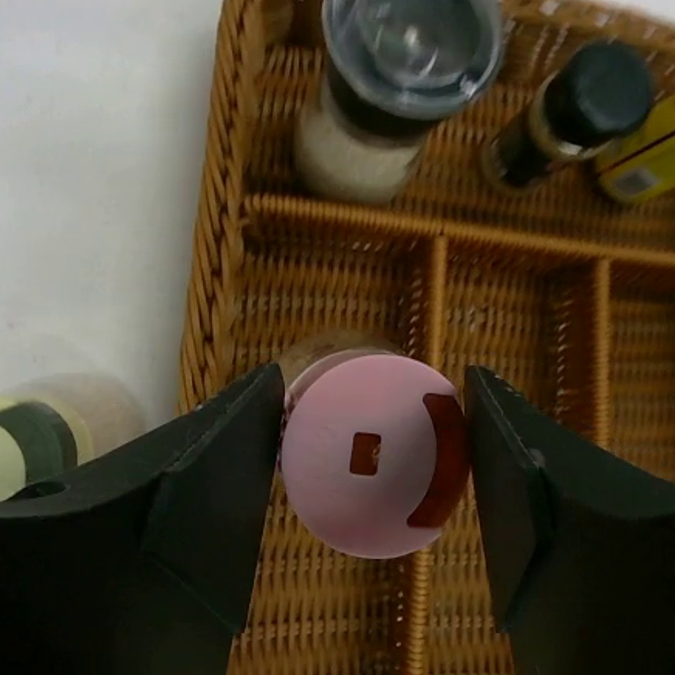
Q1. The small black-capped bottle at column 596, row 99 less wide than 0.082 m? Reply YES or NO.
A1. YES

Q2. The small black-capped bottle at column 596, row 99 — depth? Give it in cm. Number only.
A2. 23.9

